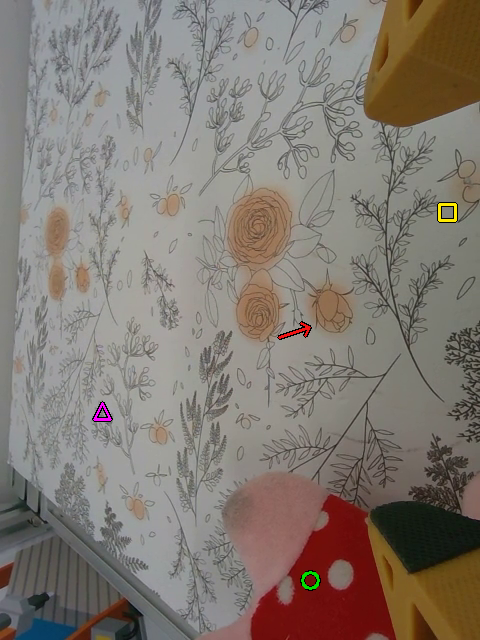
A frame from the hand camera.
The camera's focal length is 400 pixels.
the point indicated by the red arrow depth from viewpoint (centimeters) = 17.8
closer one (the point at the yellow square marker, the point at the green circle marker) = point at the green circle marker
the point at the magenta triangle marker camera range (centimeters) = 28.2
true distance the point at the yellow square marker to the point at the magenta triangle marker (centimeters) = 24.6
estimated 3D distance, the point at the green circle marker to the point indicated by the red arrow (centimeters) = 9.7
